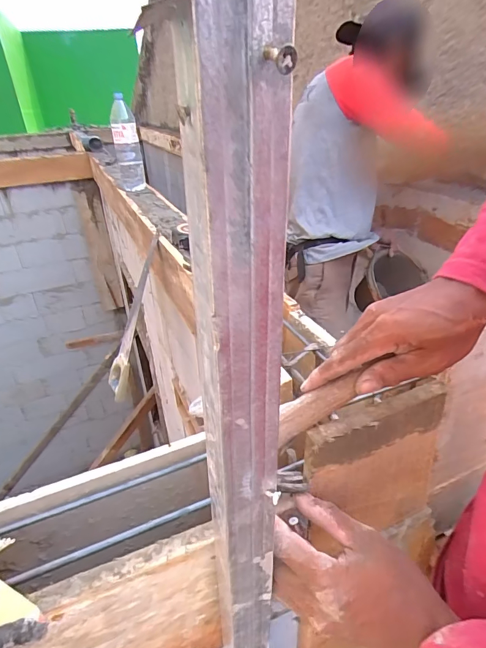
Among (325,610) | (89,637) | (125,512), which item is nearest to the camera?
(325,610)

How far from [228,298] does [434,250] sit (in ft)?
4.403

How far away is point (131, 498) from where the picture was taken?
0.405 meters

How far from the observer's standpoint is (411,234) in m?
1.350

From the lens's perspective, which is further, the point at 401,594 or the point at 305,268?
the point at 305,268

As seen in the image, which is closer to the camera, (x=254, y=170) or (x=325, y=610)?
(x=254, y=170)

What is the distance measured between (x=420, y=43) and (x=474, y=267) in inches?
54.05

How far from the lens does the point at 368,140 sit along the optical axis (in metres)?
1.096

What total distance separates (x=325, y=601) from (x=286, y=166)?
0.927ft

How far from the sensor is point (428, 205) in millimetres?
1284

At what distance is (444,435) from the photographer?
415 mm

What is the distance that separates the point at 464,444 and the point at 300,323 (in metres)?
0.279

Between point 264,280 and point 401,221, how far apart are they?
55.79 inches

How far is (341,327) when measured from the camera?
45.67 inches

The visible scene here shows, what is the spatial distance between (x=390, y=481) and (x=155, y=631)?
0.262 m

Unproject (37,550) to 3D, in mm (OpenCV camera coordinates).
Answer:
(-201, 222, 382)

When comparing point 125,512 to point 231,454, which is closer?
point 231,454

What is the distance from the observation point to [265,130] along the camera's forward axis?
0.136 meters

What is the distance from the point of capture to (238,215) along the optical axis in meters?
0.147

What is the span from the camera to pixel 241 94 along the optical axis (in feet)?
0.416

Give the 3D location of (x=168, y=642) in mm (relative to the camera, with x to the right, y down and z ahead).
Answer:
(-69, 296, 363)

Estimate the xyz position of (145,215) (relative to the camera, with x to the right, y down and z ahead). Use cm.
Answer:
(-29.7, -33.1, 119.4)

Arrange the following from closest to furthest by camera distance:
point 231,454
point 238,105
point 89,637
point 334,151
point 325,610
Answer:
point 238,105 → point 231,454 → point 325,610 → point 89,637 → point 334,151
